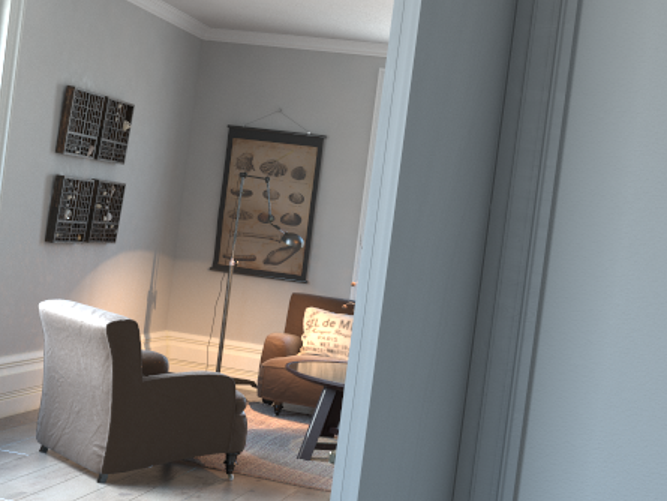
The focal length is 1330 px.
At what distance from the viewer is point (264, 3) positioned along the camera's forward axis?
8.76 metres

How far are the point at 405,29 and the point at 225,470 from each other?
5243mm

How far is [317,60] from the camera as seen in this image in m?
10.2

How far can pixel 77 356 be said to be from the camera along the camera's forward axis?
6.51 m

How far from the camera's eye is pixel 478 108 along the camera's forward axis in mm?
2458

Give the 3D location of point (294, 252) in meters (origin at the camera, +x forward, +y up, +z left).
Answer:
(10.16, -0.02, 0.30)

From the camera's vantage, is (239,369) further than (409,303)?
Yes

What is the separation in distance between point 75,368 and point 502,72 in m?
4.31

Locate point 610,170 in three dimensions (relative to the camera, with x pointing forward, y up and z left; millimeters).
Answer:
(2626, 157, -543)

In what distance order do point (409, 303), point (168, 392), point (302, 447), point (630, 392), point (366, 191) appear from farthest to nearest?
1. point (366, 191)
2. point (302, 447)
3. point (168, 392)
4. point (630, 392)
5. point (409, 303)

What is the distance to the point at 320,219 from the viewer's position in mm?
10153

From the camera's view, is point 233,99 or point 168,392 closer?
point 168,392

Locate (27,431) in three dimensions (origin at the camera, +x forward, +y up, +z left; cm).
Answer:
(734, -100, 170)

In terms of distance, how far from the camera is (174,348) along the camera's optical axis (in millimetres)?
10358

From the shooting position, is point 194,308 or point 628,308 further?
point 194,308

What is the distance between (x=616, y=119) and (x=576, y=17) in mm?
216

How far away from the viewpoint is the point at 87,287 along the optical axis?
8.75 meters

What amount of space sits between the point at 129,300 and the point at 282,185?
152 centimetres

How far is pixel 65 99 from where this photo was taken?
7974mm

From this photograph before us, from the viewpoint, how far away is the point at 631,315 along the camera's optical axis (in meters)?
2.62

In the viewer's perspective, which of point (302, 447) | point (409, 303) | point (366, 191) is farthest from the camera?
point (366, 191)

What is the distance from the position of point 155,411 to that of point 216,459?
35.7 inches

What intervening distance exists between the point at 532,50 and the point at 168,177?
756cm
